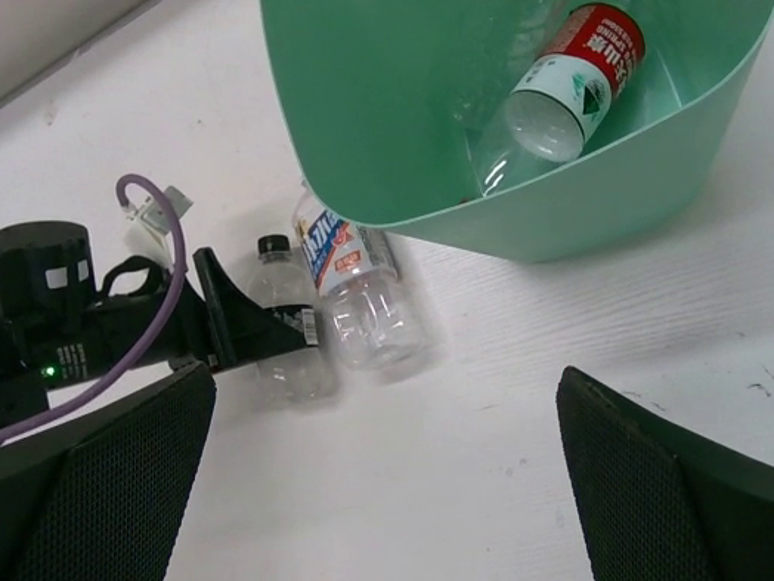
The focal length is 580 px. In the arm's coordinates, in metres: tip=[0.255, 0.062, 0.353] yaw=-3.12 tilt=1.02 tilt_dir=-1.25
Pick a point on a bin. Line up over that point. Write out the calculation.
Bin: at (367, 24)
Where the gripper would land: (586, 356)
Error right in the picture: about -0.098 m
Error up in the picture: about 0.200 m
Picture right, in the arm's axes = (cos(yaw), sin(yaw)) = (cos(-3.12), sin(-3.12)) = (-1.000, -0.022)
Picture up, in the arm's axes = (-sin(yaw), cos(yaw)) = (0.022, -1.000)
Move = error right * picture right + error up * picture up = -0.098 * (-1.000, -0.022) + 0.200 * (0.022, -1.000) = (0.102, -0.198) m
Target = tip + move = (0.255, 0.062) + (0.102, -0.198) = (0.357, -0.136) m
Length of the move = sqrt(0.102^2 + (-0.198)^2) = 0.223 m
Lined up before moving (within 0.02 m)? 0.223 >= 0.02, so no
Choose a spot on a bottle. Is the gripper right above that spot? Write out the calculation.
Bottle: at (367, 305)
Where the gripper would land: (586, 356)
Error right in the picture: about -0.166 m
Error up in the picture: about 0.041 m
Picture right, in the arm's axes = (cos(yaw), sin(yaw)) = (cos(-3.12), sin(-3.12)) = (-1.000, -0.022)
Picture up, in the arm's axes = (-sin(yaw), cos(yaw)) = (0.022, -1.000)
Move = error right * picture right + error up * picture up = -0.166 * (-1.000, -0.022) + 0.041 * (0.022, -1.000) = (0.167, -0.037) m
Target = tip + move = (0.255, 0.062) + (0.167, -0.037) = (0.422, 0.025) m
Length of the move = sqrt(0.167^2 + (-0.037)^2) = 0.171 m
Lined up (within 0.02 m)? 0.171 >= 0.02, so no
